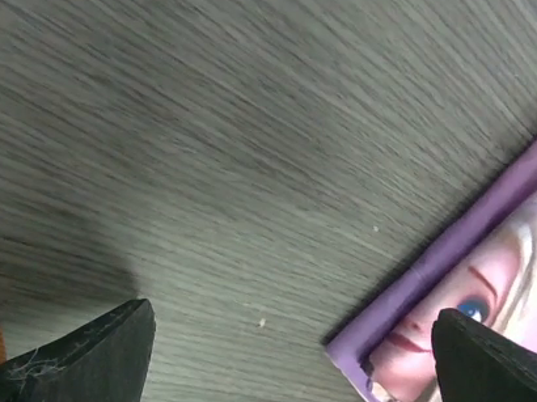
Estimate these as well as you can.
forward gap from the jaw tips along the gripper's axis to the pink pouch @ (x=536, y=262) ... 5 centimetres
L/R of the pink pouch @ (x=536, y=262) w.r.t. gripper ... right
